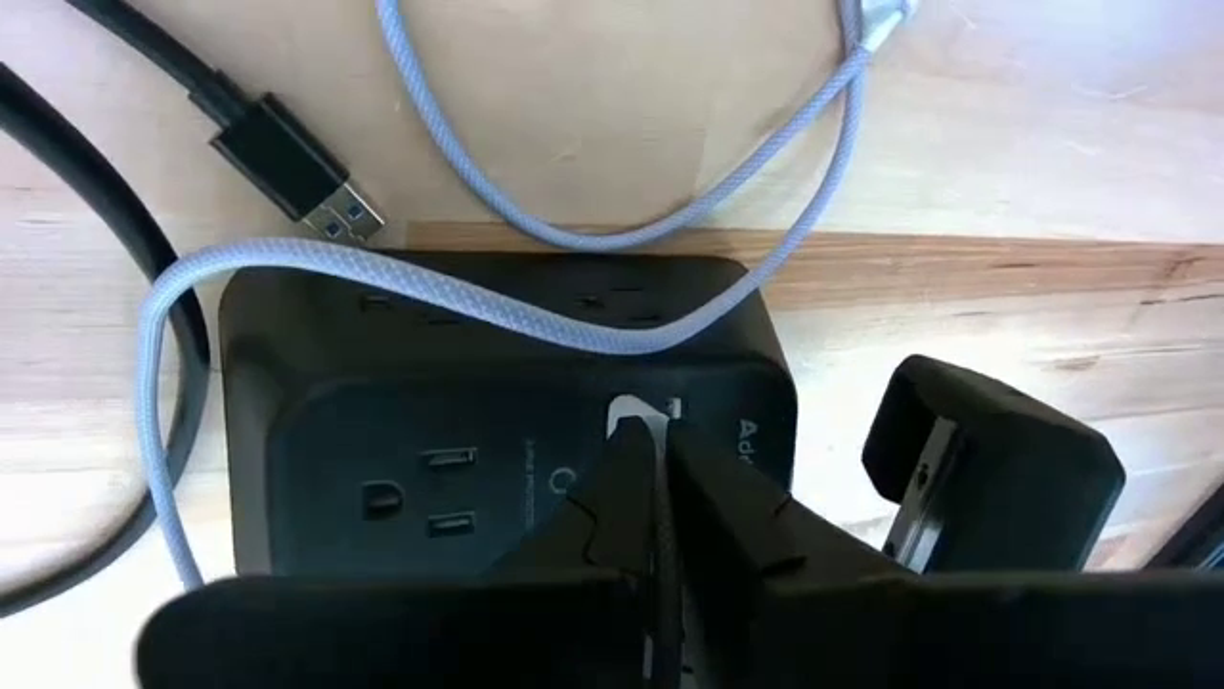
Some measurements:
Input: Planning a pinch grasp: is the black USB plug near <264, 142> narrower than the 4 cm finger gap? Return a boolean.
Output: True
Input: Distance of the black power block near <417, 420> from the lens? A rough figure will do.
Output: 11 cm.
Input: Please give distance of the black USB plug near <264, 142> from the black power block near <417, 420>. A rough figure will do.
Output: 6 cm.
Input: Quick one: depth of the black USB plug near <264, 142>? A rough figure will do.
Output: 12 cm.
